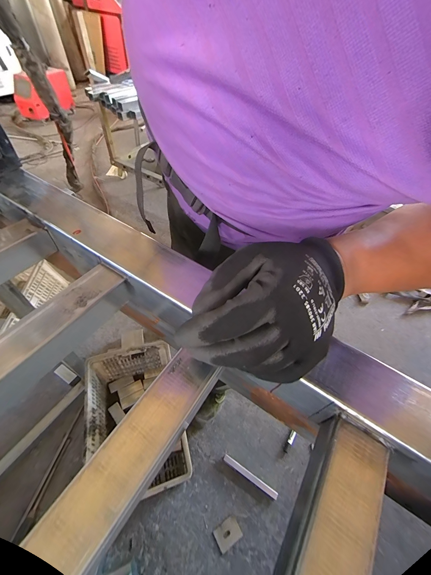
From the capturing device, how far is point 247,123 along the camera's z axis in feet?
0.574

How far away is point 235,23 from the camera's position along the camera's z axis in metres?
0.147

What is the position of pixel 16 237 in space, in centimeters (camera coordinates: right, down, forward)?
(-24.3, -6.1, 29.8)

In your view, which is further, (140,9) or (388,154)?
(140,9)

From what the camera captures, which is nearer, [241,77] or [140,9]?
[241,77]

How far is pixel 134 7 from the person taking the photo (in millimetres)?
184

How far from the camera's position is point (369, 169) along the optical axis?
0.148 metres

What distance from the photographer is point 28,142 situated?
6.540 feet

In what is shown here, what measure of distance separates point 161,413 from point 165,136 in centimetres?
24.9

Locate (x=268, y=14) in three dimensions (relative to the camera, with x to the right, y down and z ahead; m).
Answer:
(0.029, -0.152, 0.136)

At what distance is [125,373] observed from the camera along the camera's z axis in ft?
3.247

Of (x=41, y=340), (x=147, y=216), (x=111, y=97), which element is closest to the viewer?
(x=41, y=340)

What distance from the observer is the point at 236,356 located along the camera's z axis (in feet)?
0.549

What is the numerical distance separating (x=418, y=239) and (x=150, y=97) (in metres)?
0.295

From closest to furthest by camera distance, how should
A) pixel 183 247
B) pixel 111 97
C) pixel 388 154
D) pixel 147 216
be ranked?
pixel 388 154, pixel 183 247, pixel 111 97, pixel 147 216

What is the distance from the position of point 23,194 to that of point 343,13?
1.289ft

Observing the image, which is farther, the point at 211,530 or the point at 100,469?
the point at 211,530

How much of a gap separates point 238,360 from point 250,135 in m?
0.161

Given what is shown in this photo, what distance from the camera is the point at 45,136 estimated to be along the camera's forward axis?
2002 millimetres

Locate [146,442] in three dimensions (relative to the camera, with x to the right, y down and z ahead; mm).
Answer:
(-51, 115, 181)

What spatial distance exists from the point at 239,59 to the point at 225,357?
19.4 centimetres

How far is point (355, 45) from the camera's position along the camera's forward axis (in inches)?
4.78

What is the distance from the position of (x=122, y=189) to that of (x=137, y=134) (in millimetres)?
688
